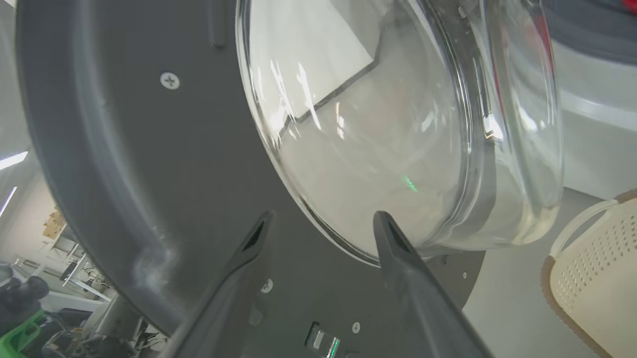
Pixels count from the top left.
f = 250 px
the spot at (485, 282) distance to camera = 52cm
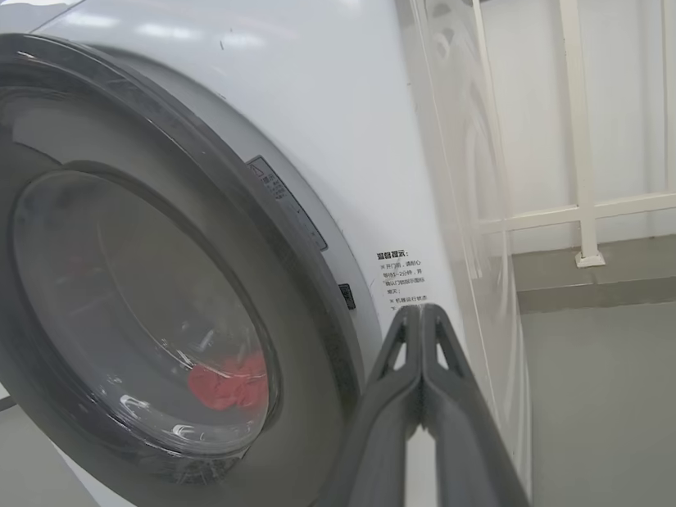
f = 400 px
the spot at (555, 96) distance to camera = 107cm
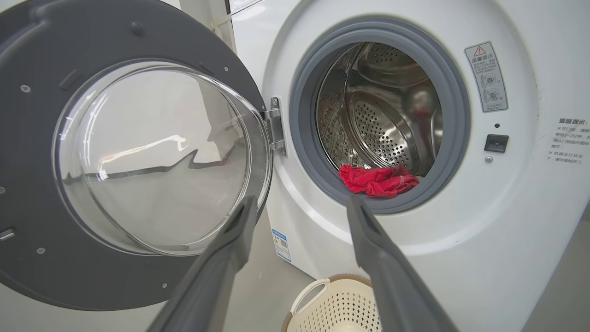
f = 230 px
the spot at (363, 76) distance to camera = 72cm
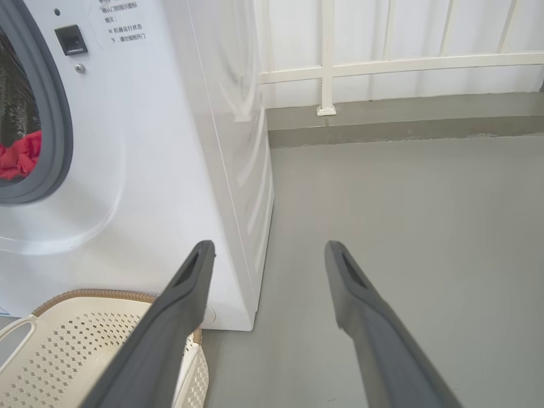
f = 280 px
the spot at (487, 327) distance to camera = 47cm
